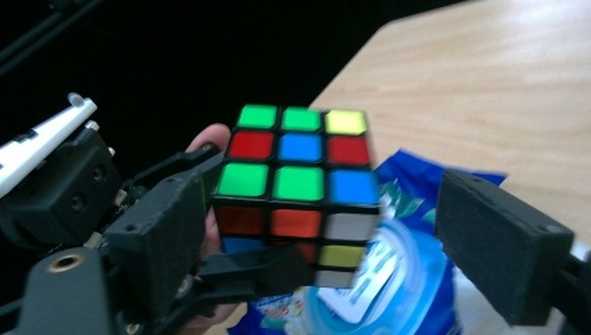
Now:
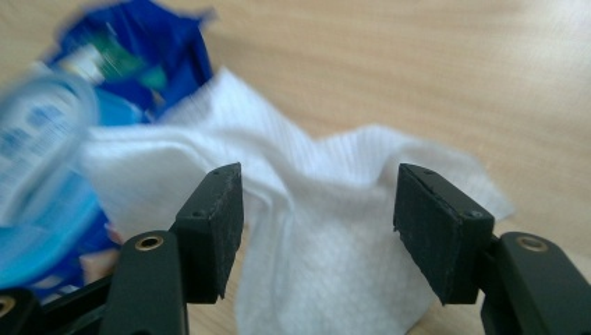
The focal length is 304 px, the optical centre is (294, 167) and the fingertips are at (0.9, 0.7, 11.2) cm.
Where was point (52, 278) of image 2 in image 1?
out of view
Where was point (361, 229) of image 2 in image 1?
out of view
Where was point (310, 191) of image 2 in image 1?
out of view
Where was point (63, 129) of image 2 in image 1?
[391, 256]
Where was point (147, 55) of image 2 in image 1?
[425, 198]
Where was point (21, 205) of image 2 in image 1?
[366, 308]
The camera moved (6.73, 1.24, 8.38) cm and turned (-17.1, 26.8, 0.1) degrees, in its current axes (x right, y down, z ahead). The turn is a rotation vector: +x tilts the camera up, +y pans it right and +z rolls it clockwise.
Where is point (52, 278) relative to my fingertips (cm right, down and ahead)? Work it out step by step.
Match in image 1: out of view, so can't triangulate
Depth by eye: about 11.9 cm
Right of the camera = (x - centre x) * depth / focal length = (52 - 294) * 11.9 / 304 = -9.5 cm
Down from the camera = (y - centre y) * depth / focal length = (278 - 167) * 11.9 / 304 = 4.3 cm
Offset = (right, down, depth) - fingertips = (-9.5, 4.3, 11.9) - (0.9, 0.7, 11.2) = (-10.4, 3.6, 0.7) cm
If I closed now, would that point be between the fingertips? no
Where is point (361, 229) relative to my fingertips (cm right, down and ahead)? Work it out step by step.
Match in image 1: out of view, so can't triangulate
Depth by eye: about 10.3 cm
Right of the camera = (x - centre x) * depth / focal length = (361 - 294) * 10.3 / 304 = 2.3 cm
Down from the camera = (y - centre y) * depth / focal length = (229 - 167) * 10.3 / 304 = 2.1 cm
Offset = (right, down, depth) - fingertips = (2.3, 2.1, 10.3) - (0.9, 0.7, 11.2) = (1.4, 1.4, -0.9) cm
If I closed now, would that point be between the fingertips? maybe
